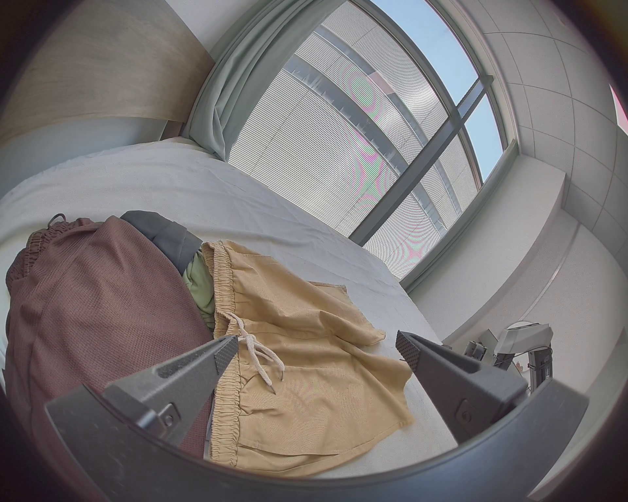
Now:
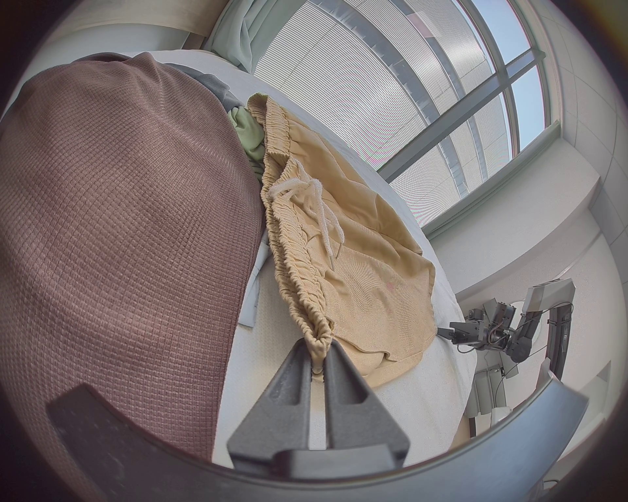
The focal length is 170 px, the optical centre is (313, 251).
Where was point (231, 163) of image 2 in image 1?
[189, 331]
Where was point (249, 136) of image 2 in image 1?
[202, 293]
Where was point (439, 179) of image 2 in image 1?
[415, 226]
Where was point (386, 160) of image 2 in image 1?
[364, 216]
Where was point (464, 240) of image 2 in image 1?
[451, 277]
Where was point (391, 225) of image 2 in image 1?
[343, 326]
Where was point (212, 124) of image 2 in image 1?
[171, 297]
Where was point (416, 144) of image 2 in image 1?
[388, 199]
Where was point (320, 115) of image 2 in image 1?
[294, 187]
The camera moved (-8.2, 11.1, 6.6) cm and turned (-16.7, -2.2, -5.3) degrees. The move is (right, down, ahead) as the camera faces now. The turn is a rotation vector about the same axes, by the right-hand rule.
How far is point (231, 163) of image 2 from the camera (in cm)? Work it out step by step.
Same point in image 1: (189, 331)
Lens distortion: too large to triangulate
Depth ~ 13.3 cm
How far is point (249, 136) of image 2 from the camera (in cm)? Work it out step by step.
Same point in image 1: (202, 293)
Lens distortion: too large to triangulate
Depth ~ 16.1 cm
